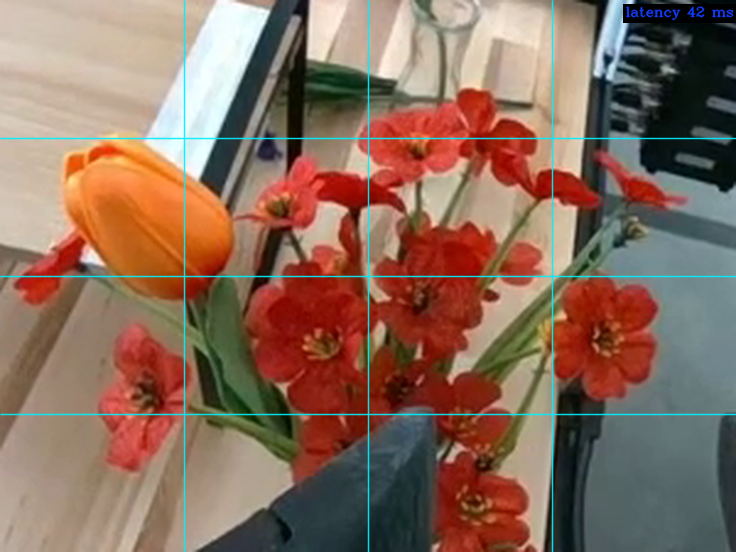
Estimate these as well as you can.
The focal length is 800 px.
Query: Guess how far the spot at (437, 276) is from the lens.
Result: 9.7 in
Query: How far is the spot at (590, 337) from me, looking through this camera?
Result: 8.2 in
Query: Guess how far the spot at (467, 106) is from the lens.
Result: 9.9 in
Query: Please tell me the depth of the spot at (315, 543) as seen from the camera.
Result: 2.7 in
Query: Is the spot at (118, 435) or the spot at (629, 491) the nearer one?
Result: The spot at (118, 435)
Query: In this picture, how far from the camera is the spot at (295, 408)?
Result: 8.9 in
